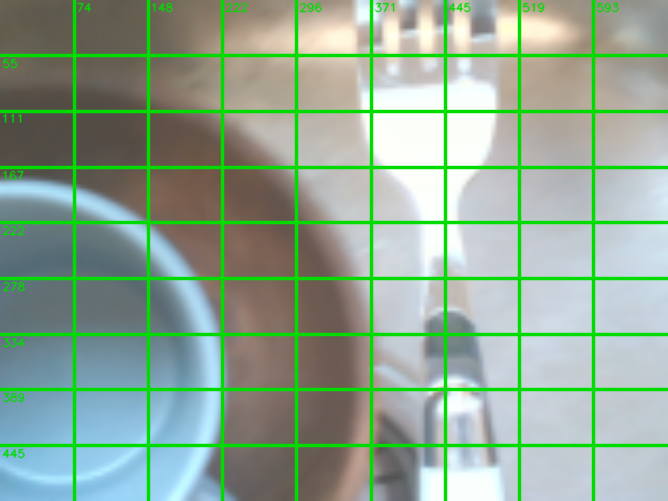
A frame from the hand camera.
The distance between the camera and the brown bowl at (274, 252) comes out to 26.3 centimetres.
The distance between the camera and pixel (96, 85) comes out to 23.9 centimetres.
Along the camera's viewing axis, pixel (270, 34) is 29.5 centimetres out.
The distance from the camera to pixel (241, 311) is 27.5 centimetres.
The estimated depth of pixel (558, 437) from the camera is 29.0 centimetres.
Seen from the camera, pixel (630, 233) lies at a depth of 30.5 centimetres.
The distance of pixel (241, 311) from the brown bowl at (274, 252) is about 2.6 centimetres.
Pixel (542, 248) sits 30.1 centimetres from the camera.
